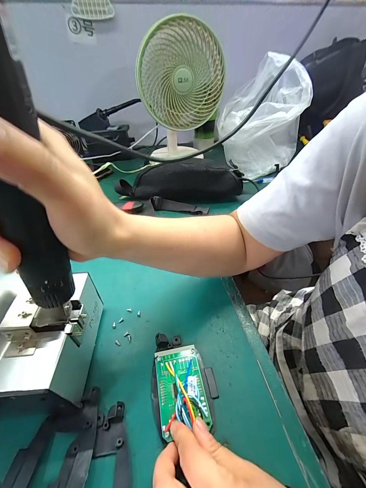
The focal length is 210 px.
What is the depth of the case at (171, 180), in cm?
52.1
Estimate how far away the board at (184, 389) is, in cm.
22.8
